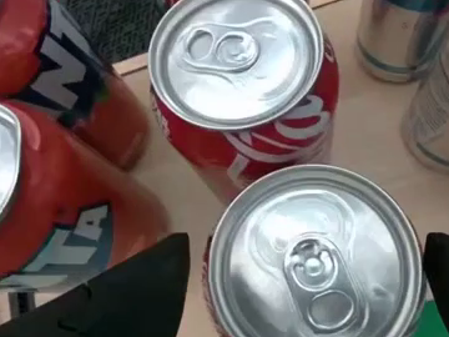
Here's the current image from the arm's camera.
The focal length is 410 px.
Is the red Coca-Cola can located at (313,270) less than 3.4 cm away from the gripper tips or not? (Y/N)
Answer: Y.
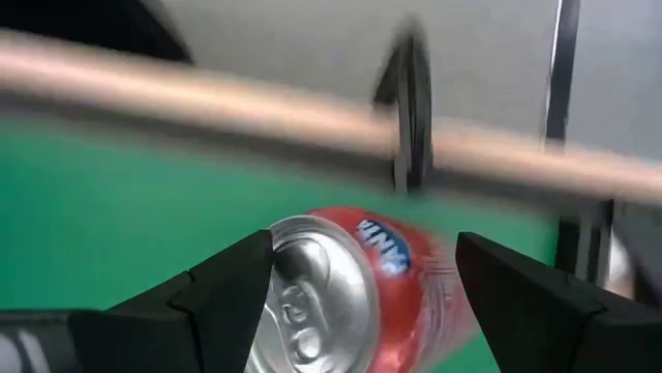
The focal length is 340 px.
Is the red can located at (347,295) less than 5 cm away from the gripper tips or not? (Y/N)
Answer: Y.
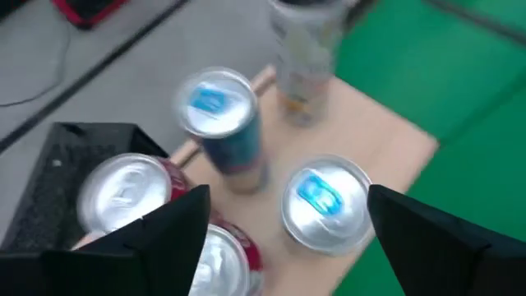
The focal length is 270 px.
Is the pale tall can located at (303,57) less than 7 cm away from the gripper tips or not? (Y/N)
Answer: N.
